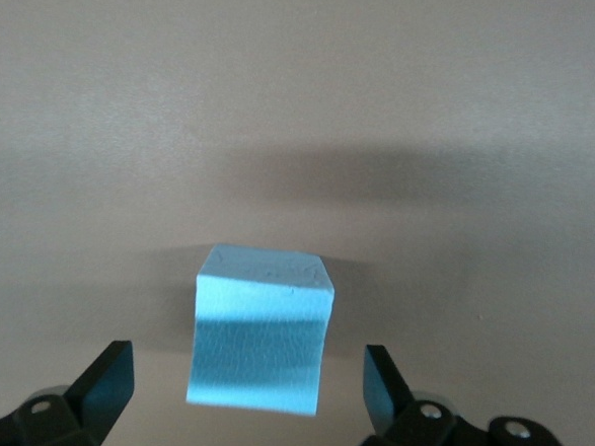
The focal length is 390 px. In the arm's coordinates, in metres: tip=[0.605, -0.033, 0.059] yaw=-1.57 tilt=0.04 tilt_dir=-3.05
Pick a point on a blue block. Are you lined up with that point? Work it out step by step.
Blue block: pixel (262, 341)
Spot straight below the gripper: (249, 366)
Error right in the picture: about 0.005 m
Error up in the picture: about 0.012 m
Picture right, in the arm's axes = (cos(yaw), sin(yaw)) = (cos(-1.57), sin(-1.57)) = (0.001, -1.000)
Picture up, in the arm's axes = (-sin(yaw), cos(yaw)) = (1.000, 0.001)
Move = error right * picture right + error up * picture up = 0.005 * (0.001, -1.000) + 0.012 * (1.000, 0.001) = (0.012, -0.005) m
Goal = tip + move = (0.605, -0.033) + (0.012, -0.005) = (0.617, -0.038) m
Distance to move = sqrt(0.012^2 + (-0.005)^2) = 0.013 m
Lined up (within 0.02 m)? 0.013 < 0.02, so yes
